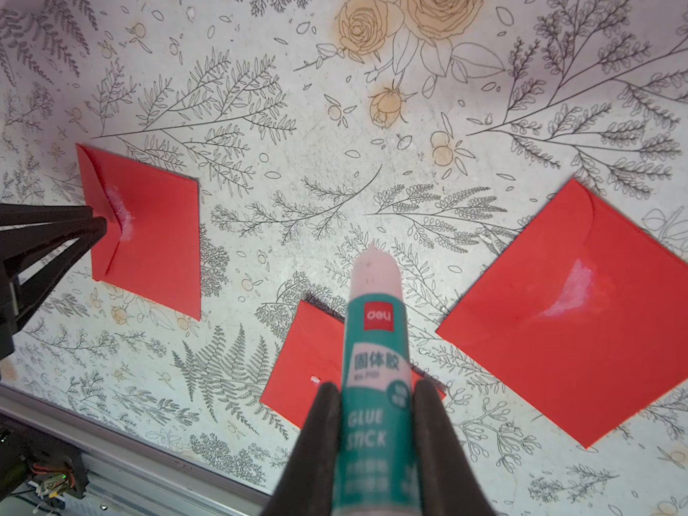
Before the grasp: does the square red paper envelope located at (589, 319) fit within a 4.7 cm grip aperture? No
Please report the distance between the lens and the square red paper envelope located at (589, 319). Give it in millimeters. 184 mm from the camera.
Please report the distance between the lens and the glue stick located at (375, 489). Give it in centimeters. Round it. Approximately 7 cm.
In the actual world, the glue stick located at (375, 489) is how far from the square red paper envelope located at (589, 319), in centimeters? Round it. Best guess: 16 cm.
